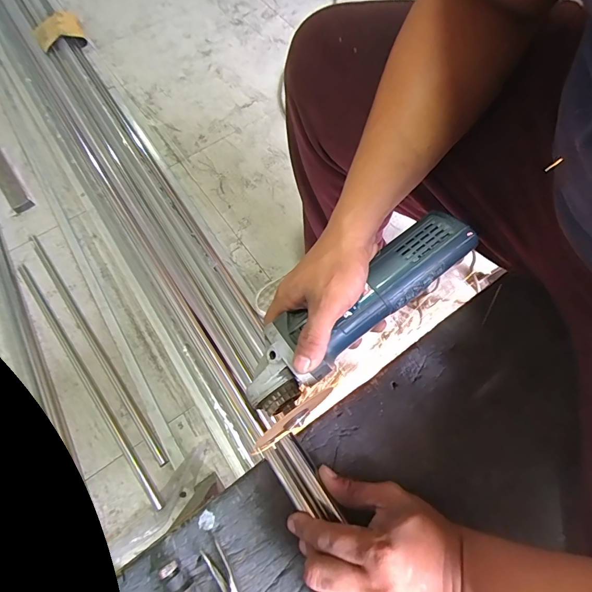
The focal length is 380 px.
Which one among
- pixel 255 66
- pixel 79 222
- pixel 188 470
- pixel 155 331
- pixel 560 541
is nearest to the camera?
pixel 560 541

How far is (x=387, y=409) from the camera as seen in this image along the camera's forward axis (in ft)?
1.367

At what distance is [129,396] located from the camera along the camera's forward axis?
0.796 metres

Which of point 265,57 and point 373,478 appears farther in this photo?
point 265,57

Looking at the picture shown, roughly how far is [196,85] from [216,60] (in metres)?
0.132

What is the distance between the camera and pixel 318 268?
0.352m

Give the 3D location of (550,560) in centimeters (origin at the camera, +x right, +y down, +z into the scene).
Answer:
(17.8, 18.4, 27.9)

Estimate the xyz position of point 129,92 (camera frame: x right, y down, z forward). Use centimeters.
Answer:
(-52.0, -63.6, 115.0)

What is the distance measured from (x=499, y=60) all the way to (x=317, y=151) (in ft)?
0.730

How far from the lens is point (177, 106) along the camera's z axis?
111.5 centimetres

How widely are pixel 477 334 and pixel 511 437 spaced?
0.358 ft

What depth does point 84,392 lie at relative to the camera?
793 millimetres

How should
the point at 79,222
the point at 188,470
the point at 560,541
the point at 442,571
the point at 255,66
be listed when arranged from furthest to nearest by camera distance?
the point at 255,66
the point at 79,222
the point at 188,470
the point at 560,541
the point at 442,571

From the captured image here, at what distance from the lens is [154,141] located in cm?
106.7

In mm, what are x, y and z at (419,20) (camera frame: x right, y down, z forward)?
(105, -235, 320)

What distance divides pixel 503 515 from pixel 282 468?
0.700 feet

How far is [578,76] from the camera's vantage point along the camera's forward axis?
0.899ft

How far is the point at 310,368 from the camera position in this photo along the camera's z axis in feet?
1.144

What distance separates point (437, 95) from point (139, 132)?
989 mm

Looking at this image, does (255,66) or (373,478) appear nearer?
(373,478)

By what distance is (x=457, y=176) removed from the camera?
0.401 m

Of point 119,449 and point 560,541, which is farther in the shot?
point 119,449

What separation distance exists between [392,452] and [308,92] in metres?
0.400
